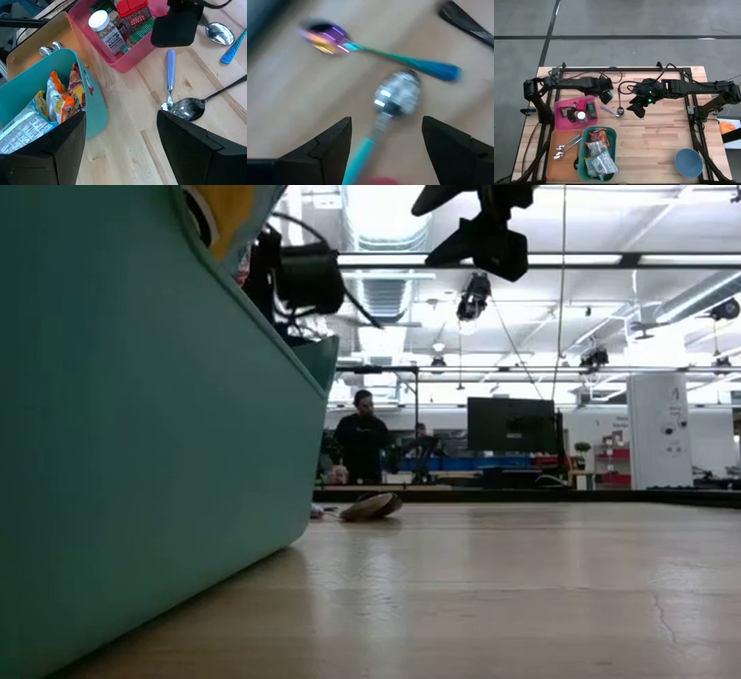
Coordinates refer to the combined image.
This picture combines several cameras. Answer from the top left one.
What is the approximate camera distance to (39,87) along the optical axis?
41.2cm

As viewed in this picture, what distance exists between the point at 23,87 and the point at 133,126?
288mm

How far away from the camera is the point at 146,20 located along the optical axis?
0.382m

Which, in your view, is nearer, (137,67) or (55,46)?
(137,67)

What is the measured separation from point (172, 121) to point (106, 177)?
301mm

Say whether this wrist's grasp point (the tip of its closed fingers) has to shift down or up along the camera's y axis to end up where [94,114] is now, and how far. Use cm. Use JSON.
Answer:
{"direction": "down", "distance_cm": 2.3}

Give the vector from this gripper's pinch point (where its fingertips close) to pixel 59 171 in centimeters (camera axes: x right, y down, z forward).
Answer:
(-2.7, 1.3, -4.5)

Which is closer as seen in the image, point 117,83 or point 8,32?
point 117,83

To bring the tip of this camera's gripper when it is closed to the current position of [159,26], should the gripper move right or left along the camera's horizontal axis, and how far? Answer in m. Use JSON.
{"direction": "right", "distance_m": 0.051}

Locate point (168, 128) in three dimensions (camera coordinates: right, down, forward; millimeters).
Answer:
(26, 21, 101)

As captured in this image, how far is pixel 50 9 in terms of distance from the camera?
0.639m

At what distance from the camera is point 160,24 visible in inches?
9.71

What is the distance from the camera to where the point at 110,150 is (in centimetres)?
36.1

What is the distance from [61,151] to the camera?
6.5cm

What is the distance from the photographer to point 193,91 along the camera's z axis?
33.9 centimetres

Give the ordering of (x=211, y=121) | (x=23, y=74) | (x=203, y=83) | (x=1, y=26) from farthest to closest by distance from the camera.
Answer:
(x=1, y=26) > (x=23, y=74) > (x=203, y=83) > (x=211, y=121)

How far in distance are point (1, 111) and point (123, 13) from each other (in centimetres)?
38.1

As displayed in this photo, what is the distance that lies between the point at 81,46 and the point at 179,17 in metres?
0.288

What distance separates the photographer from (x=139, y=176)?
0.323 m

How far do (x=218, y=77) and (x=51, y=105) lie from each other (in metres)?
0.338

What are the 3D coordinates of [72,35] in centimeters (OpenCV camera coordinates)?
(-16.2, -18.2, 52.3)

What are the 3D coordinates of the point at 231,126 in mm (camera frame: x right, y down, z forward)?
(182, 57, 299)

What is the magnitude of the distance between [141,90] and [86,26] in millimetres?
279

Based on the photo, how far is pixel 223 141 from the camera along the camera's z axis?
71 mm

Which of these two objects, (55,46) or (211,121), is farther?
(55,46)

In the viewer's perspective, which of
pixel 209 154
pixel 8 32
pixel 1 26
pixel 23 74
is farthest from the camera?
pixel 8 32

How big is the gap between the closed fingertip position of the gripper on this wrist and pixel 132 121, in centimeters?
25.9
